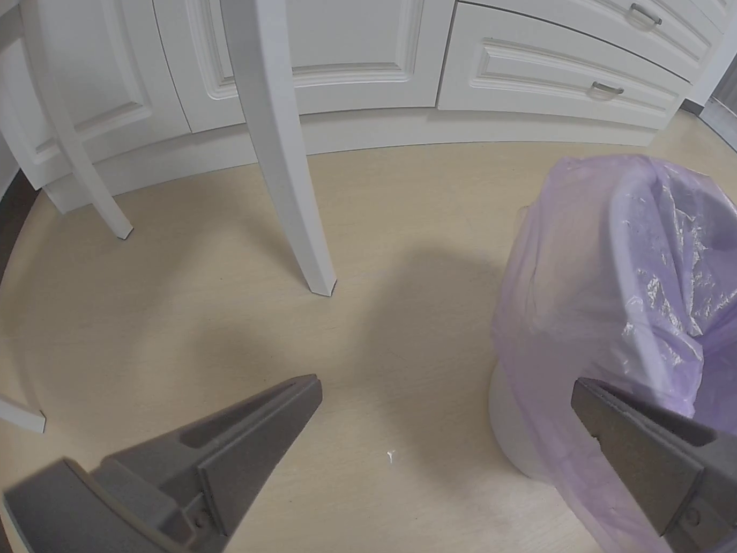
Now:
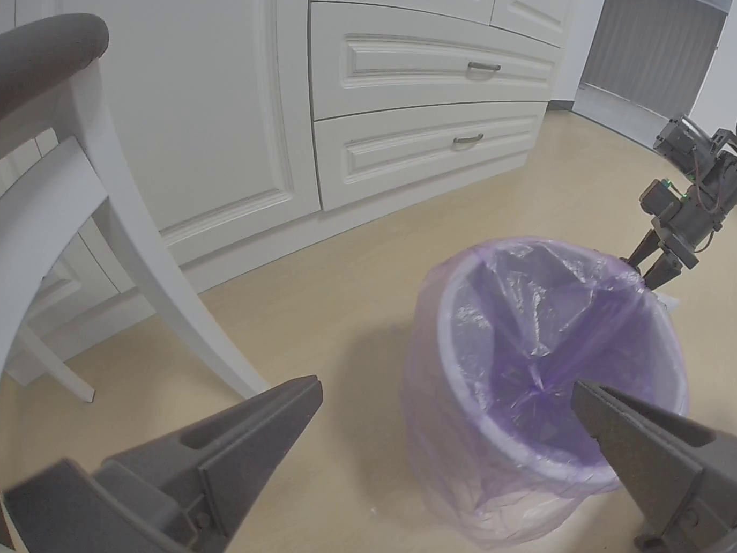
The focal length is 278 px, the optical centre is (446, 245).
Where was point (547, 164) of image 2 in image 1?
[670, 155]
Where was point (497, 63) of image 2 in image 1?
[659, 17]
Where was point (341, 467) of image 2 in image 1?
[370, 390]
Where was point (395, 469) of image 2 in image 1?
[433, 414]
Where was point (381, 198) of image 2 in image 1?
[499, 119]
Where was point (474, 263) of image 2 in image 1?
[649, 175]
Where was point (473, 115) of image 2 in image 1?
[620, 64]
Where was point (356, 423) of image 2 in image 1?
[406, 343]
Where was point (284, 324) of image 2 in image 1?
[359, 211]
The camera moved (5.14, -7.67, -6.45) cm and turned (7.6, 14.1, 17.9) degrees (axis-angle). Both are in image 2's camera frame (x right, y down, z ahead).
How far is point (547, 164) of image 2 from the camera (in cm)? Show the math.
Same point in image 1: (670, 155)
Lens distortion: too large to triangulate
Depth ~ 111.3 cm
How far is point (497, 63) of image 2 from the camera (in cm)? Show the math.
Same point in image 1: (659, 17)
Lens distortion: too large to triangulate
Depth ~ 60.4 cm
